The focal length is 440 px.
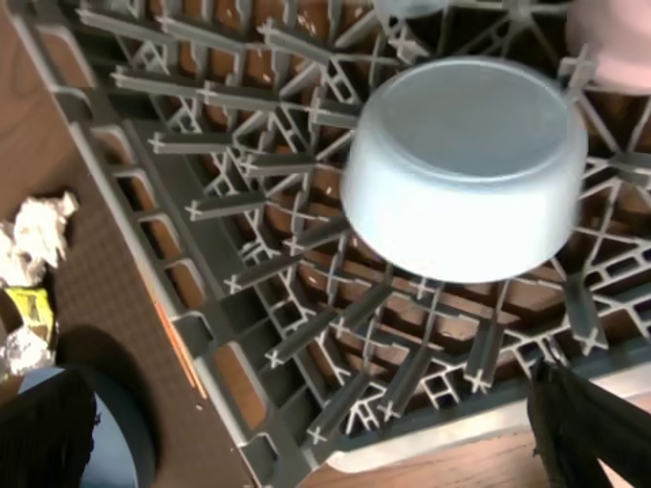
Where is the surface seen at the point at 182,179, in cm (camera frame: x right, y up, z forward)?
(-11.7, 5.3, 35.5)

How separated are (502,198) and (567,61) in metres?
0.06

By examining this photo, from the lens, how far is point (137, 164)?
12.92 inches

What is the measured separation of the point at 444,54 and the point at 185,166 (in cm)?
21.9

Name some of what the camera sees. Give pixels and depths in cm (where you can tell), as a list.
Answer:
- grey dishwasher rack (278,338)
- light blue cup (467,171): 18.4 cm

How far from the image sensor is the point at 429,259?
199 mm

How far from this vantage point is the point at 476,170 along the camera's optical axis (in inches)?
7.23

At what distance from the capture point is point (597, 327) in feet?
0.71

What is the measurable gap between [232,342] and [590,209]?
24.5cm

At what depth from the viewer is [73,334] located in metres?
0.51

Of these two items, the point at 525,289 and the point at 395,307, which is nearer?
the point at 525,289

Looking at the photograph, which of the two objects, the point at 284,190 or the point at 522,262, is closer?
the point at 522,262

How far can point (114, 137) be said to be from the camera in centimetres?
32.5

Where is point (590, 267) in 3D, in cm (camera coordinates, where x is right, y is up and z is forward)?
(15.0, -1.3, 25.6)

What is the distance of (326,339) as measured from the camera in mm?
348

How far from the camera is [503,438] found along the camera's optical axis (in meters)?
0.31

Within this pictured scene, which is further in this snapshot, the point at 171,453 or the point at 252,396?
the point at 171,453

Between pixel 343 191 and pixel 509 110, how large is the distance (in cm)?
8.4
